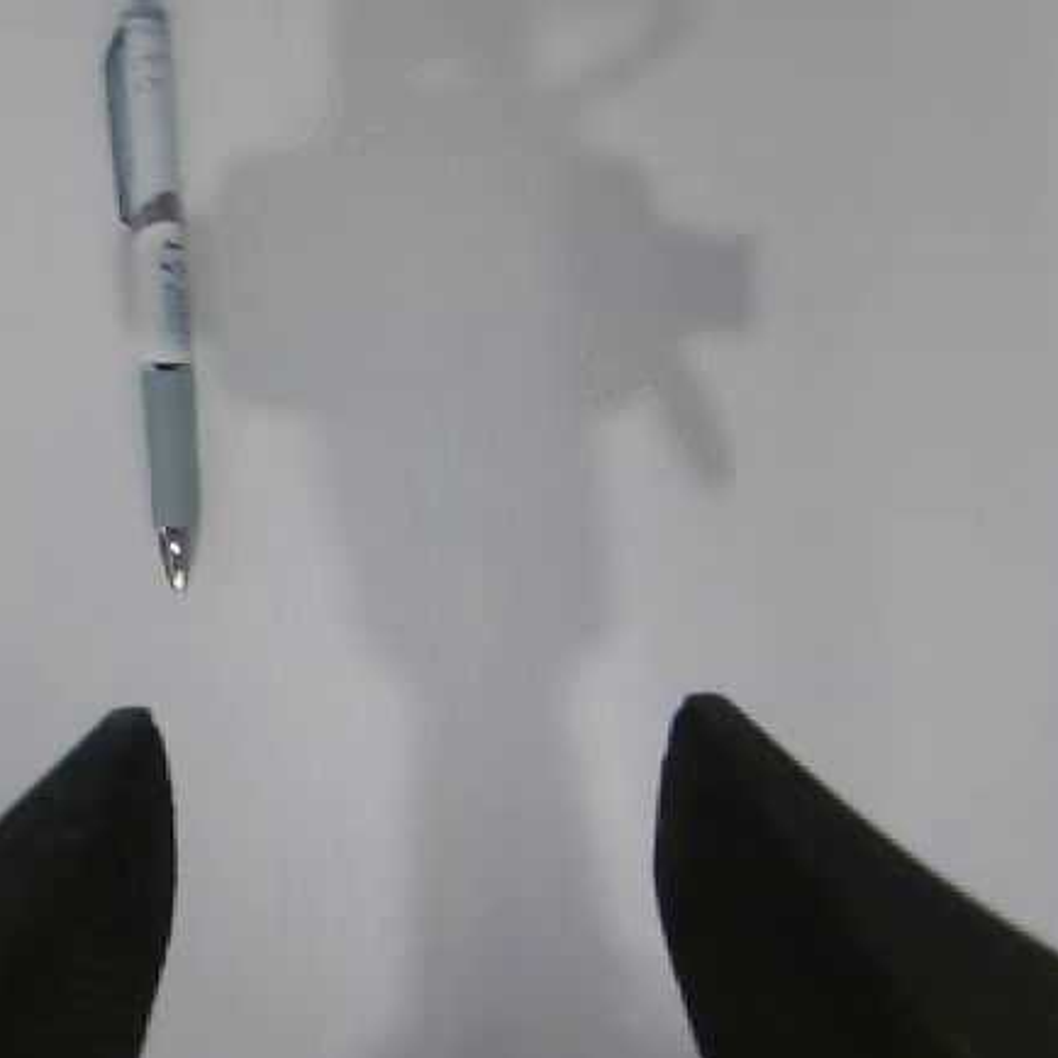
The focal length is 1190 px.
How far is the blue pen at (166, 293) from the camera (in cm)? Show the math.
Actual span ≈ 1.5 cm
Opposite edges: (130, 296), (191, 292)
Apparent span = √((191 - 130)² + (296 - 292)²) = 61 px
Depth = focal length × actual span / apparent span = 1190 × 1.5 / 61 = 29.3 cm
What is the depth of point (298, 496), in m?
0.290
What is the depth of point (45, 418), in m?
0.292
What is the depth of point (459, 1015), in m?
0.299
